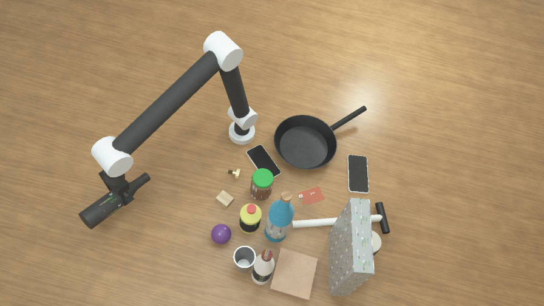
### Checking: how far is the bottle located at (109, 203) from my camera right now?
about 1.25 m

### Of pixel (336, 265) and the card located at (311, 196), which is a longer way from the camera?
the card located at (311, 196)

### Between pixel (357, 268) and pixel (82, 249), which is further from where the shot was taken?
pixel (82, 249)

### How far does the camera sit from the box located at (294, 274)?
about 1.33 m

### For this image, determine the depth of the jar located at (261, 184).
about 1.38 m

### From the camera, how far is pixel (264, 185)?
about 1.38 m

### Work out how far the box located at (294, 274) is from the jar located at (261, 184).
about 0.31 m

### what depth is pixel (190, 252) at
about 1.36 m

